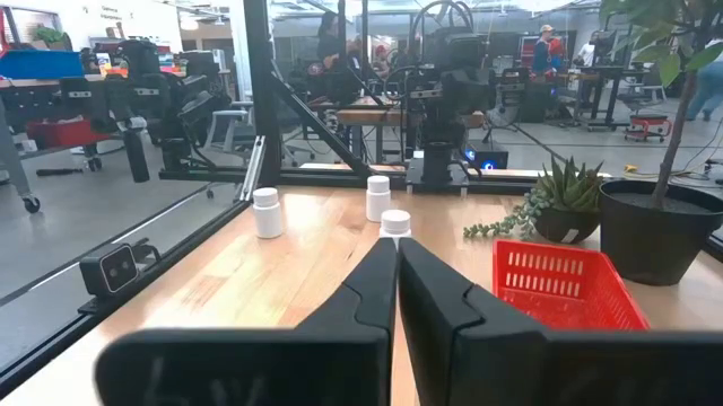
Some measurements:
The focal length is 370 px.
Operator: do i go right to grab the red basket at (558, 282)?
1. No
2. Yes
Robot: 2
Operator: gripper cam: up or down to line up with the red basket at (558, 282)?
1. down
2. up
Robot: 1
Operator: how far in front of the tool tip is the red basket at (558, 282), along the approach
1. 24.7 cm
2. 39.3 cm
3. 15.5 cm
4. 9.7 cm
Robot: 1
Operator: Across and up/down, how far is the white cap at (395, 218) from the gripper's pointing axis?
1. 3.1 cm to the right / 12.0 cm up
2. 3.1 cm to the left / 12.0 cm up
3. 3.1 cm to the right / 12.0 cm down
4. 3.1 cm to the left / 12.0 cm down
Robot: 3
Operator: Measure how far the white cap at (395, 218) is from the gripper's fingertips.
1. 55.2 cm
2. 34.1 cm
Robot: 2
